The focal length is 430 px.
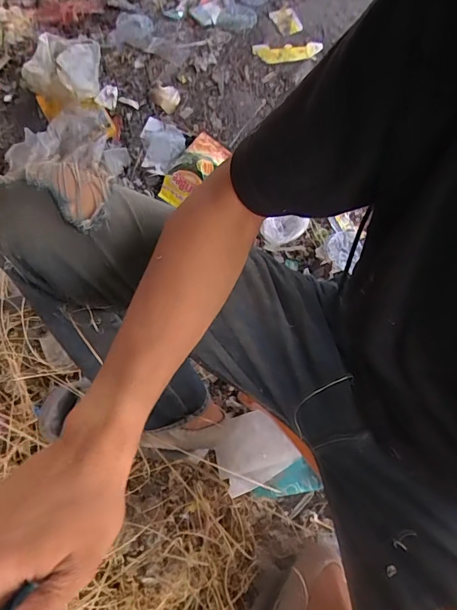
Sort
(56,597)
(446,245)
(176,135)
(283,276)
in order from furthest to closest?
(176,135), (283,276), (446,245), (56,597)

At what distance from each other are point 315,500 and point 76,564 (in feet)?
1.903

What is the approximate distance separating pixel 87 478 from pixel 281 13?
116.4cm

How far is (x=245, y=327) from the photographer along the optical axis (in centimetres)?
46.8

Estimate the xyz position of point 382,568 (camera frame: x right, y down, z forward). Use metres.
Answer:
(0.148, 0.253, 0.412)

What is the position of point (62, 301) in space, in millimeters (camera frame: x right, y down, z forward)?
(-174, -4, 450)

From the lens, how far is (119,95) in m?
1.005

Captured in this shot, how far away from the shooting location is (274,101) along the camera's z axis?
38.89 inches

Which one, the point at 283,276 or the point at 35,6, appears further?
the point at 35,6

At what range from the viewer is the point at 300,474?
741mm

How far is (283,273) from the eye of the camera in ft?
1.687

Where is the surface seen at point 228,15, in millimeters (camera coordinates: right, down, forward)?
(-1, -720, 1068)

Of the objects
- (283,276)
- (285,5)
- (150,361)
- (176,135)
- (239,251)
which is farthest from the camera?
(285,5)

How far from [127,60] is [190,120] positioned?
0.749 feet

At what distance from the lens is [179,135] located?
97.6cm

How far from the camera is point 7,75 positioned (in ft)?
3.328

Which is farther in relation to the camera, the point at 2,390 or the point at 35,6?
the point at 35,6

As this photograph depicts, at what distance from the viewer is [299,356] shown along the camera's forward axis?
1.551 ft

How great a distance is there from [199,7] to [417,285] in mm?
1076

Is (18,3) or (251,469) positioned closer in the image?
(251,469)

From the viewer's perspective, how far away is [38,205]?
38.9 centimetres

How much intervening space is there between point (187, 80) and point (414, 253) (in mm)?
886

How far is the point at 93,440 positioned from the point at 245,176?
0.236m
